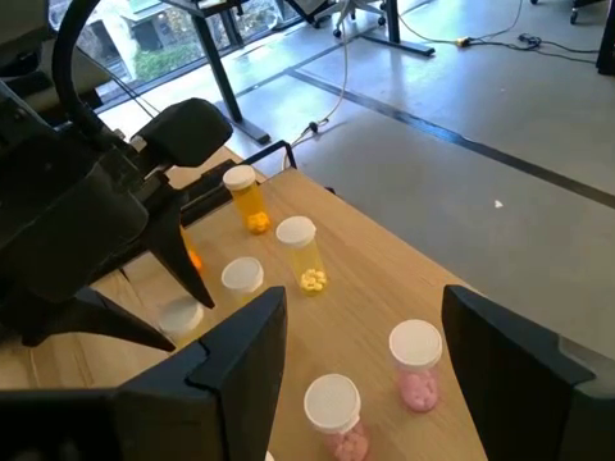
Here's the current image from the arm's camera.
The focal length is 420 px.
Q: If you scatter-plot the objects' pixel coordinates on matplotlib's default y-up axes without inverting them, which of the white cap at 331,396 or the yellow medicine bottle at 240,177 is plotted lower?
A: The yellow medicine bottle.
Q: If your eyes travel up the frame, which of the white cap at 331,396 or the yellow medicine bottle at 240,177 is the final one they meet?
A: The yellow medicine bottle.
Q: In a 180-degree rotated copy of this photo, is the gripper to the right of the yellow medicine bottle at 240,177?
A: No.
